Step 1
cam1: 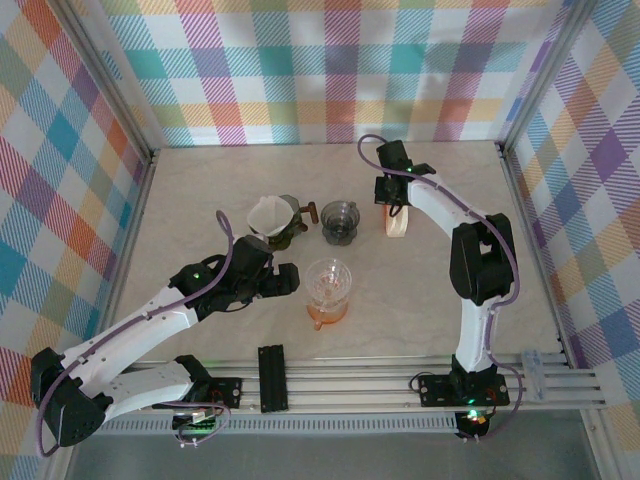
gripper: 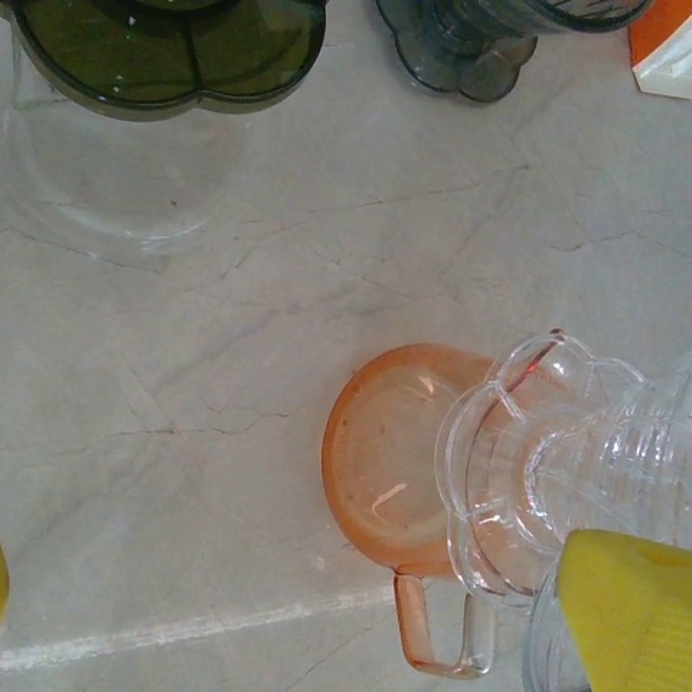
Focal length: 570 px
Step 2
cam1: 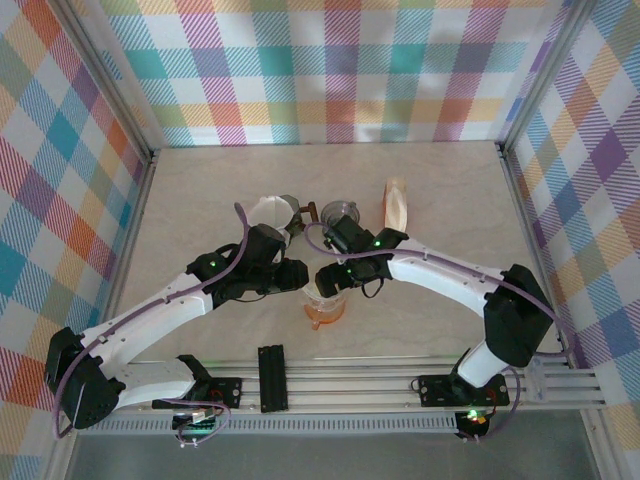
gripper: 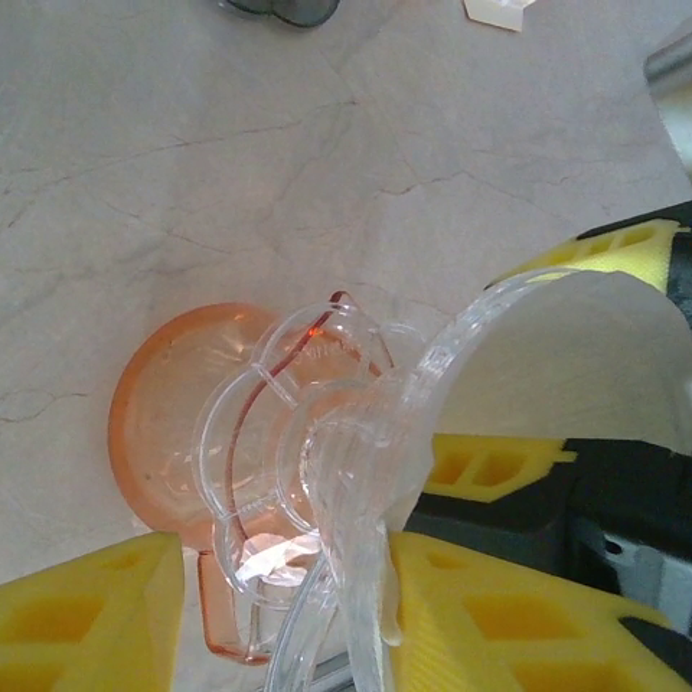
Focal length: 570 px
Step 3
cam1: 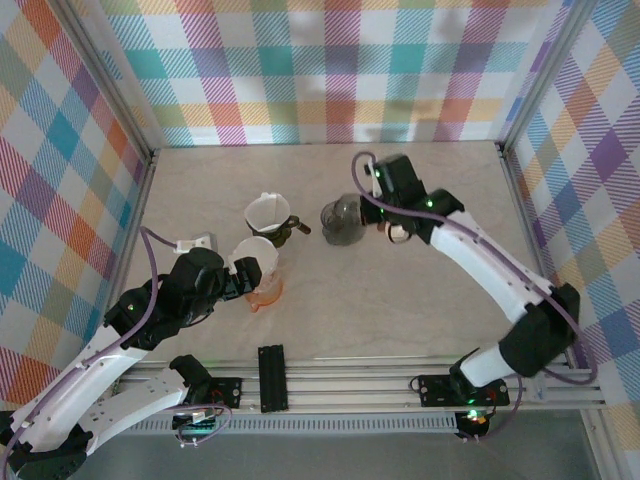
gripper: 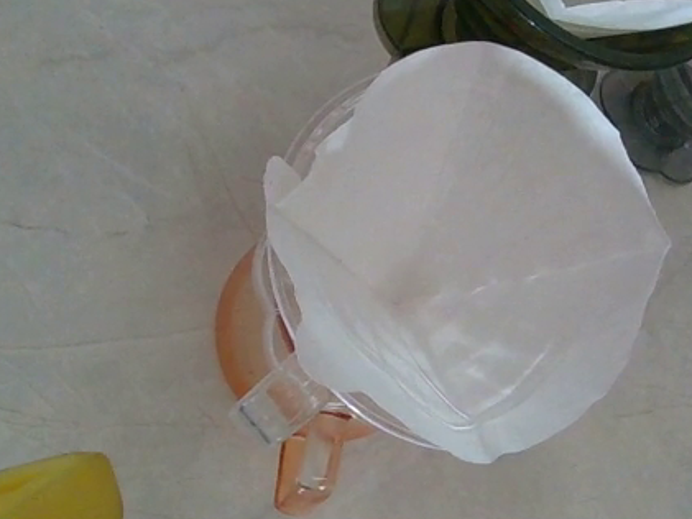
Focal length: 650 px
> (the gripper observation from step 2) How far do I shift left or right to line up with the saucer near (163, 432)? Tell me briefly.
Just about 0.049 m to the left.
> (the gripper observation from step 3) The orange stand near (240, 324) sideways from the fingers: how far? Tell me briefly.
Approximately 0.090 m to the left.
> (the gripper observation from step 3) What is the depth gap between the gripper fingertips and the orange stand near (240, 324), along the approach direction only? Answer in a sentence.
I'd say 0.182 m.
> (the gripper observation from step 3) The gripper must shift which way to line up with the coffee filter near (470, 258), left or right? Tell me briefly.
From what I can see, right.
